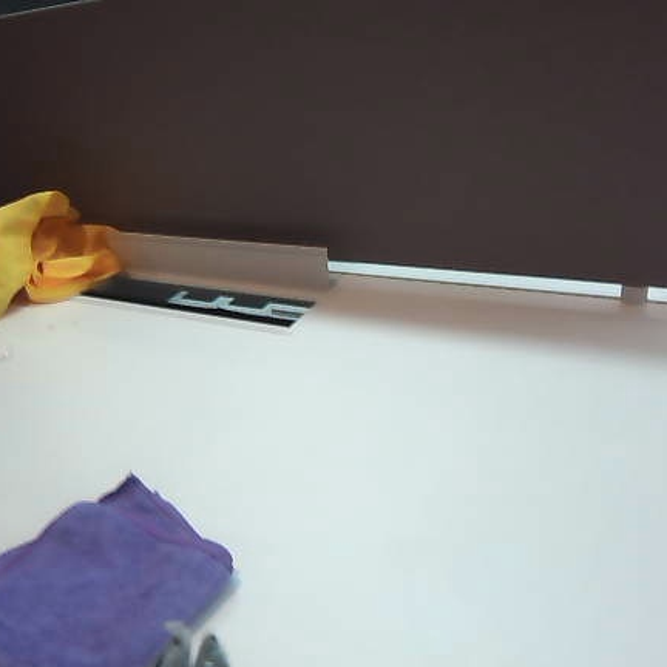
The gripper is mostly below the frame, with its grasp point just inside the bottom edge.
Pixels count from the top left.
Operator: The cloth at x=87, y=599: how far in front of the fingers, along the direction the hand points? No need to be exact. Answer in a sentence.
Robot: The approach-axis offset between the TCP and the cloth at x=87, y=599 is 26 centimetres.
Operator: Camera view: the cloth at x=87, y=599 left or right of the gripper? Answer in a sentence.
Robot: To bring the tool in line with the cloth at x=87, y=599, nudge it left.
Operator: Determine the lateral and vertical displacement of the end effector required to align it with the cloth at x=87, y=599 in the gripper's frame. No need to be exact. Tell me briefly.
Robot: Move the gripper 12 centimetres left and 30 centimetres down.
